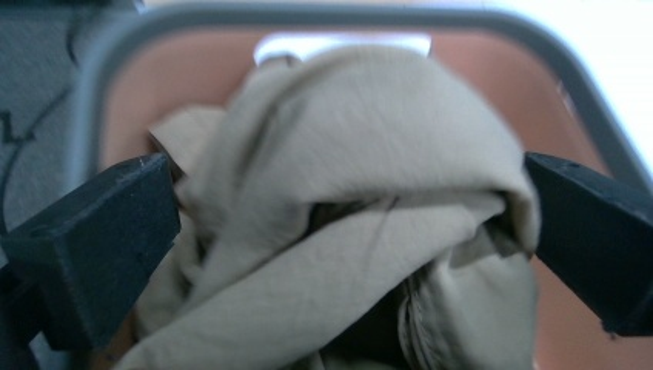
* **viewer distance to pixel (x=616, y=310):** 6.0 cm
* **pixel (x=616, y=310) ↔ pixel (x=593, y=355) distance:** 12.8 cm
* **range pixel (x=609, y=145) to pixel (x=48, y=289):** 18.3 cm
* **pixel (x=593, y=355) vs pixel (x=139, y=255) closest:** Pixel (x=139, y=255)
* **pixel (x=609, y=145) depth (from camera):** 13.6 cm
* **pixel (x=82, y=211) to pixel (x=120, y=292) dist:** 1.8 cm
